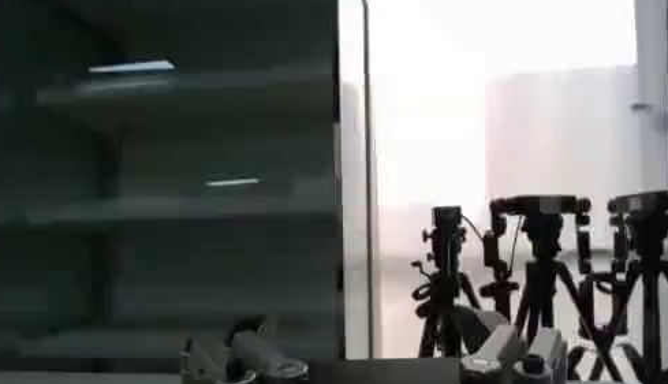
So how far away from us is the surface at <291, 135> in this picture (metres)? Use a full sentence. The photo places the surface at <291, 135> at a depth of 1.54m.
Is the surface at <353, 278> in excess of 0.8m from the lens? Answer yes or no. yes
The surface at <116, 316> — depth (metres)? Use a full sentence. The distance between the lens and the surface at <116, 316> is 1.54m.
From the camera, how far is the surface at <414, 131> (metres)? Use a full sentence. The depth of the surface at <414, 131> is 1.61m.
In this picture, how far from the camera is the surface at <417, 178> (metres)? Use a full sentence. The z-distance from the camera to the surface at <417, 178> is 1.59m.
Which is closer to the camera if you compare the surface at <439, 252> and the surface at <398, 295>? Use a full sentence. Of the surface at <439, 252> and the surface at <398, 295>, the shallower in depth is the surface at <439, 252>.
